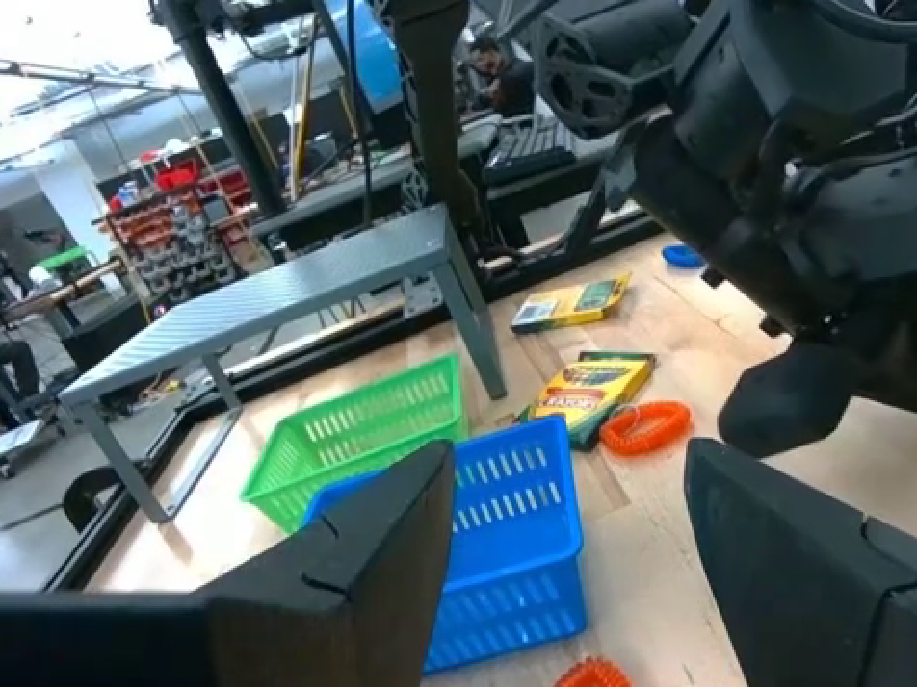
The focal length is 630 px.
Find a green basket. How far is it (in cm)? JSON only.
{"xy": [347, 435], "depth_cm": 49.0}
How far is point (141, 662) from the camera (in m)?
0.035
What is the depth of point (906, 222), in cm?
24.7
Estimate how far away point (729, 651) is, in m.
0.249
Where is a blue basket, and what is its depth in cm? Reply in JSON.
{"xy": [515, 597], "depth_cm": 26.3}
